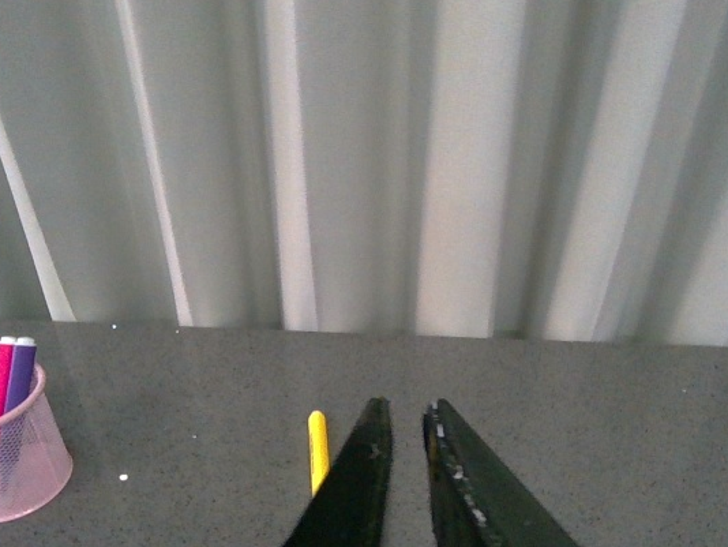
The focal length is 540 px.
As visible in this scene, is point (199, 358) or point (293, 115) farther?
point (199, 358)

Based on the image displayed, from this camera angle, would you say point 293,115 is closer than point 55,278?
Yes

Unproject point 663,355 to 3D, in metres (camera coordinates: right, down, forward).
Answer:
(0.339, 0.093, 0.618)

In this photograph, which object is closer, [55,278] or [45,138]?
[45,138]

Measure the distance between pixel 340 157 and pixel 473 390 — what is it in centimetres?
27.8

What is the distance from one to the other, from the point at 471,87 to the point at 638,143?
0.560 feet

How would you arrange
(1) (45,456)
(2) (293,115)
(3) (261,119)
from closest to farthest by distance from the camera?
(1) (45,456) < (2) (293,115) < (3) (261,119)

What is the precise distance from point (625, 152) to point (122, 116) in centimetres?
52.9

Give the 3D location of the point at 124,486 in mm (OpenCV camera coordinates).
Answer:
(-199, 177, 438)

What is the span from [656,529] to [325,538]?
44.5 centimetres

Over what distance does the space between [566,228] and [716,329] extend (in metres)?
0.223

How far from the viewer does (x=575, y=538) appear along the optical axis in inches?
15.81

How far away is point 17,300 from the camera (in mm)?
700

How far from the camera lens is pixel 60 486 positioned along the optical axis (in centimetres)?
43.2

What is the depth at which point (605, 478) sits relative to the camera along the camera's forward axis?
45.4cm

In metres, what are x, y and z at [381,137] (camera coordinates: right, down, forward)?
(0.018, -0.145, 0.586)

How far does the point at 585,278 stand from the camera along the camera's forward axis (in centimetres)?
61.7

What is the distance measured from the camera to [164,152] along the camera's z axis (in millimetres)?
552

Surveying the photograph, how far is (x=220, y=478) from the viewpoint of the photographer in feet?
1.470

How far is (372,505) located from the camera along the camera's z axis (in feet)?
0.232

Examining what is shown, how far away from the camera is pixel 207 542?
39.2 centimetres

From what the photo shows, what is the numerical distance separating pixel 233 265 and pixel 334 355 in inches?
6.62

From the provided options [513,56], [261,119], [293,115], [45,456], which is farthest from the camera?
[261,119]
